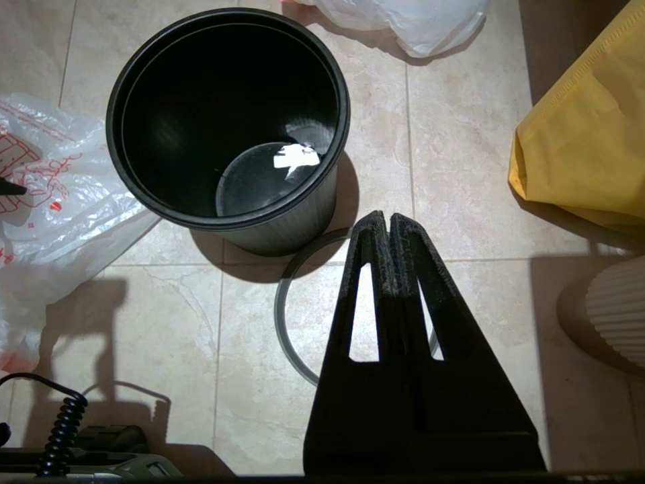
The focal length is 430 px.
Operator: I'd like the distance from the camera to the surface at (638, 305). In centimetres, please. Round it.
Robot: 44 centimetres.
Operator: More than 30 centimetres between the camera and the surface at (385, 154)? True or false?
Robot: True.
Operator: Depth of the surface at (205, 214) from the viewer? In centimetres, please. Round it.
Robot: 64 centimetres.
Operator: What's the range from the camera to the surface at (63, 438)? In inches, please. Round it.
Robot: 16 inches.
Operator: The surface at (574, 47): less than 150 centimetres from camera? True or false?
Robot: True.
